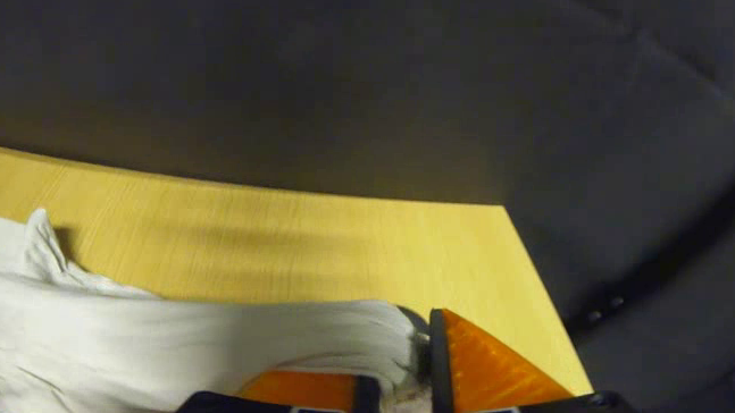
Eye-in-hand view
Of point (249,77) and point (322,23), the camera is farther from point (249,77).
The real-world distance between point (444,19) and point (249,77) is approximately 15.6 cm.
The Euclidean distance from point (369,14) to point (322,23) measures 3.4 cm.
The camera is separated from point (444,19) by 21.7 cm.
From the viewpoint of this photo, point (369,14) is 21.3 cm away.
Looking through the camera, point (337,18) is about 21.6 cm away.
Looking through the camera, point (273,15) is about 21.1 cm away.
